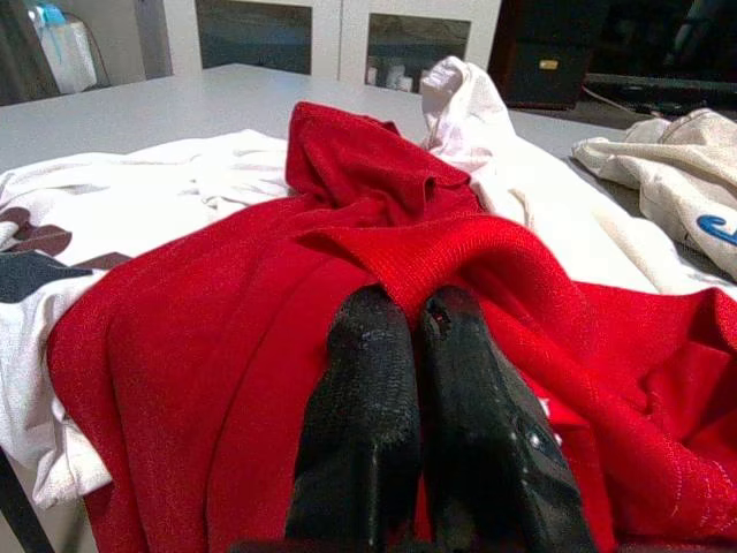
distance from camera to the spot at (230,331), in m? Around 0.181m
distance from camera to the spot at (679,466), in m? Around 0.093m
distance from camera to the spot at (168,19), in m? Around 1.079m
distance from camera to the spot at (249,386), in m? Around 0.159m
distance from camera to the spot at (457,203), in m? Around 0.305m
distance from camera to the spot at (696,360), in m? Around 0.168m
